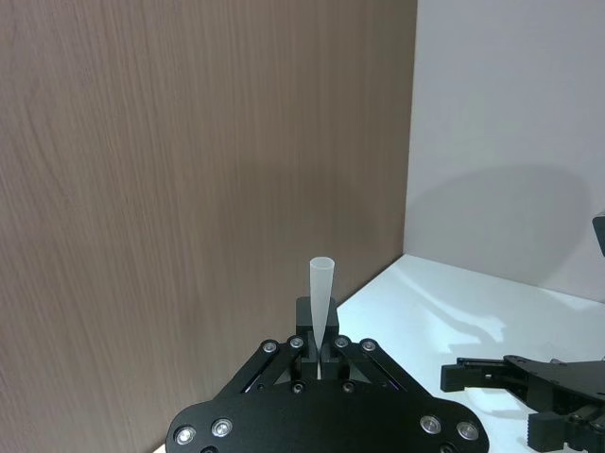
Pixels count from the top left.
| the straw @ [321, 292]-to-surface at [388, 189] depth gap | 591 millimeters |
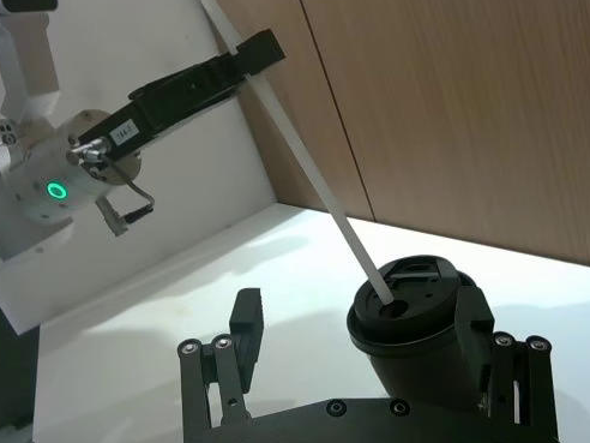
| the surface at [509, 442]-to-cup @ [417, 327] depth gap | 163 millimeters |
